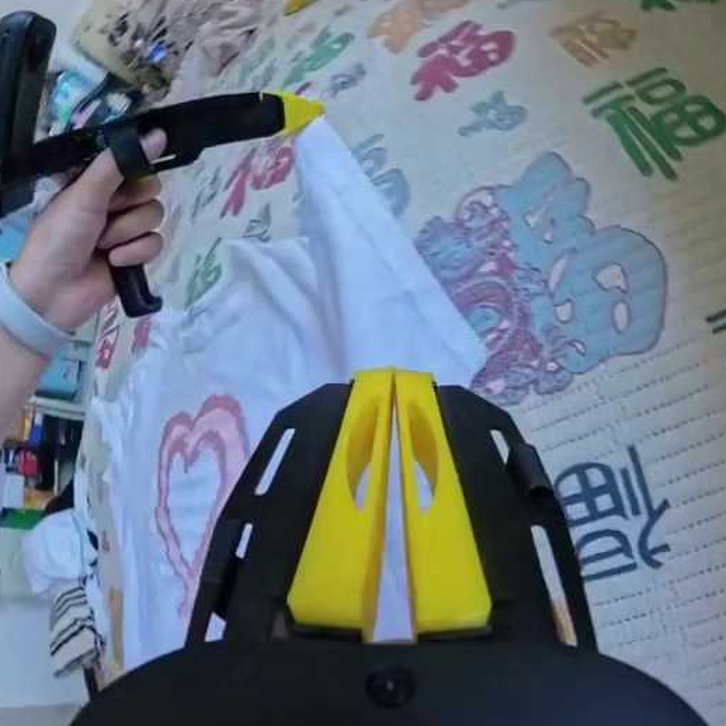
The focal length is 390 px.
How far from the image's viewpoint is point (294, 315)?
41.6 centimetres

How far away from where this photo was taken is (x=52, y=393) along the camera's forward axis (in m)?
2.389

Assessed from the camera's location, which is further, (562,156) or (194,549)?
(194,549)

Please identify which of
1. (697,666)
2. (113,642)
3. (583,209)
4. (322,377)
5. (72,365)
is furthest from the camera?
(72,365)

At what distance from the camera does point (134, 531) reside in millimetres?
590

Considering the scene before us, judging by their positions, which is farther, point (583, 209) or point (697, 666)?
point (583, 209)

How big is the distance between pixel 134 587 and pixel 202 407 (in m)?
0.403

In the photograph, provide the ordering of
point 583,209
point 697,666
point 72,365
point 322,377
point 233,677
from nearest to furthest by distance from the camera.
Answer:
point 233,677 → point 697,666 → point 583,209 → point 322,377 → point 72,365

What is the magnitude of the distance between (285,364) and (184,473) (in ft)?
0.752

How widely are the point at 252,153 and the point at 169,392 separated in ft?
1.384

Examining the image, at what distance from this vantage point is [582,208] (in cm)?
24.9

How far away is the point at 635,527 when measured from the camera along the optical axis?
182 mm

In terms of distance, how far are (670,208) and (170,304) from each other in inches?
28.97

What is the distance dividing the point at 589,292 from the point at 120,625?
3.164ft

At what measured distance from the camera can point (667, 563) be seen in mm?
164

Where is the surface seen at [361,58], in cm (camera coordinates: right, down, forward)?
(-1.2, -46.3, 50.2)

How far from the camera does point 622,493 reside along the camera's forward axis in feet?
0.629

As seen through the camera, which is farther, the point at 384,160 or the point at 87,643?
the point at 87,643

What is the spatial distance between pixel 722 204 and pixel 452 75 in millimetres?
315

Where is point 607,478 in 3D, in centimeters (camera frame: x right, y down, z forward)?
(14.5, 6.8, 20.0)

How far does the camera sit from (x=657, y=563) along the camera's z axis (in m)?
0.168

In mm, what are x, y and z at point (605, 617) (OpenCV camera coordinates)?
(142, 150, 175)

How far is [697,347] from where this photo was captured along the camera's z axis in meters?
0.184
